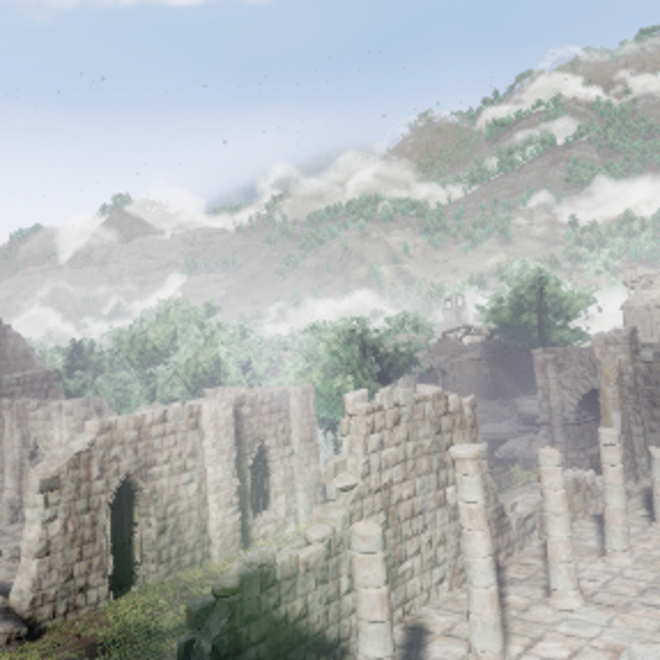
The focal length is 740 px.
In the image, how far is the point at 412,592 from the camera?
1739cm

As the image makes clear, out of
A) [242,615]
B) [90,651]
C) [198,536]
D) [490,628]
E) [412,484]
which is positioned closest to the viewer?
[242,615]

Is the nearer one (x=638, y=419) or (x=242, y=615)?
(x=242, y=615)

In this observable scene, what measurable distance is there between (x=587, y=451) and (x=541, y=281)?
3779 centimetres

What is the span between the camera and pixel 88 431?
2512cm

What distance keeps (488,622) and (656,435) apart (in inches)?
634

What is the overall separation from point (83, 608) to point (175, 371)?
55.8 ft

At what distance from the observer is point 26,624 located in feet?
74.0

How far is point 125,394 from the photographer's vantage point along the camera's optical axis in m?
48.6

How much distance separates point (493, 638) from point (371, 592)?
3.93 meters

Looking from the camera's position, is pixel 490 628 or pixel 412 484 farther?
pixel 412 484

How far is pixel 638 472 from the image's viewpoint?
28.3 metres

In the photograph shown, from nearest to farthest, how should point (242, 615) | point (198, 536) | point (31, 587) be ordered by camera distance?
1. point (242, 615)
2. point (31, 587)
3. point (198, 536)

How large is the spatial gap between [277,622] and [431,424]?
6374 mm

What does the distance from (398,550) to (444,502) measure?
2126 millimetres

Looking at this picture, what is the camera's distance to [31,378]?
4395cm

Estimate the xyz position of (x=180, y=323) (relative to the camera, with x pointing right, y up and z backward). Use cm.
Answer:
(-1109, 63, -5319)

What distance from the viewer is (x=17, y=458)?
3735 centimetres

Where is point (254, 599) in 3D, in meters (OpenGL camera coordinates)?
(-1.42, -4.67, -13.57)

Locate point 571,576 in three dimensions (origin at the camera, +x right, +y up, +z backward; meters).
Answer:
(5.13, -5.22, -17.28)

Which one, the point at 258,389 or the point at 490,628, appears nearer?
the point at 490,628

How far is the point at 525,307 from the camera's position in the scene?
79.3 meters

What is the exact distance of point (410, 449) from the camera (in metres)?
17.8
